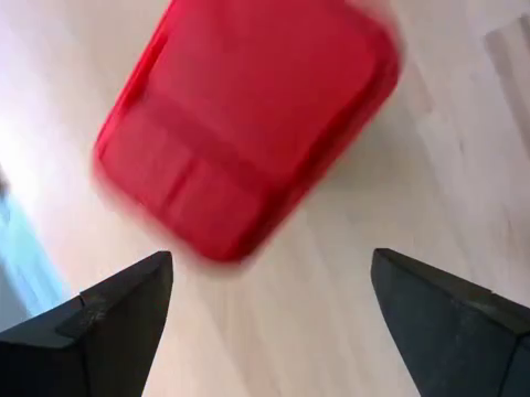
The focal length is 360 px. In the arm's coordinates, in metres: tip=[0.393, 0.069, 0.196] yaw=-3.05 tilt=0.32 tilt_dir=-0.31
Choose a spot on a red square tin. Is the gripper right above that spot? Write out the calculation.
Red square tin: pixel (244, 115)
Where the gripper would land: (299, 218)
Error right in the image ≈ -0.001 m
Error up in the image ≈ 0.044 m
Image right, in the arm's axes = (cos(yaw), sin(yaw)) = (cos(-3.05), sin(-3.05)) = (-0.996, -0.091)
Image up, in the arm's axes = (-sin(yaw), cos(yaw)) = (0.091, -0.996)
Move = error right × image right + error up × image up = -0.001 × (-0.996, -0.091) + 0.044 × (0.091, -0.996) = (0.005, -0.044) m
Goal = tip + move = (0.393, 0.069) + (0.005, -0.044) = (0.398, 0.025) m
Length of the move = √(0.005² + (-0.044)²) = 0.044 m
Lined up (within 0.02 m)? 0.044 ≥ 0.02, so no
